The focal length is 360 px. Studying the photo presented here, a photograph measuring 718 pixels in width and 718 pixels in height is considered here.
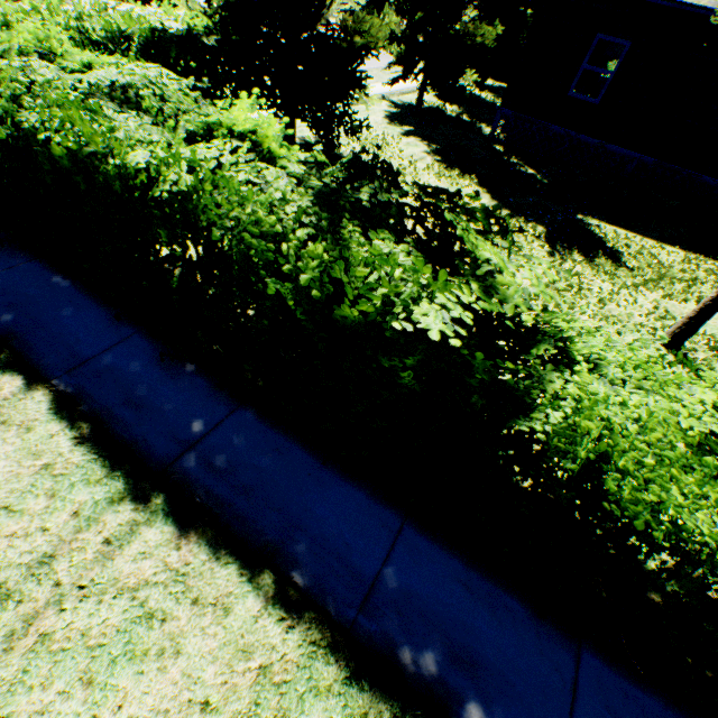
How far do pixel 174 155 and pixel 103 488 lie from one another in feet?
9.85

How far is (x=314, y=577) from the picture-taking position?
315cm

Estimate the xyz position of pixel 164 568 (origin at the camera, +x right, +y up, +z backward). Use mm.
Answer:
(-1630, -1752, -3006)

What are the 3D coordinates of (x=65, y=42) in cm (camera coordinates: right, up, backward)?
(-365, 395, -447)

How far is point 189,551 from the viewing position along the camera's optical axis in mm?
3115

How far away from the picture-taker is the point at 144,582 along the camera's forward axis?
2918mm

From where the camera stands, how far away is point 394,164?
1053 cm

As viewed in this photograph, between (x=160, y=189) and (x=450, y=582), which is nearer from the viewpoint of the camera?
(x=160, y=189)

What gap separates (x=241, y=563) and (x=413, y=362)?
2299mm

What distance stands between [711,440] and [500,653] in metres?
2.36

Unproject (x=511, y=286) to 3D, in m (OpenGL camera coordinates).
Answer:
(1.06, 0.50, -2.49)

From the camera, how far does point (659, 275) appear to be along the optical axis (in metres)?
8.43

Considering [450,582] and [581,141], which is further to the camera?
[581,141]

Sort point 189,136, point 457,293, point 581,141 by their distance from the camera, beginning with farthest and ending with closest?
1. point 581,141
2. point 189,136
3. point 457,293

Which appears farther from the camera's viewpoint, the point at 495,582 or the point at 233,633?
the point at 495,582

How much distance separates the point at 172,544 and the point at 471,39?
1818 cm

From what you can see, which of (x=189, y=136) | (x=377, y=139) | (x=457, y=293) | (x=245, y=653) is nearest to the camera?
(x=457, y=293)

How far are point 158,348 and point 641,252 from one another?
1105 centimetres

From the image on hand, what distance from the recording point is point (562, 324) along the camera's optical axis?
120 inches

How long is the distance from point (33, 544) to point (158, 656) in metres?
1.42

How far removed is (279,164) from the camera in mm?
3287

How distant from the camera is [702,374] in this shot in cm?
271

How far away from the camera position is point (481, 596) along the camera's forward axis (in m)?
3.27
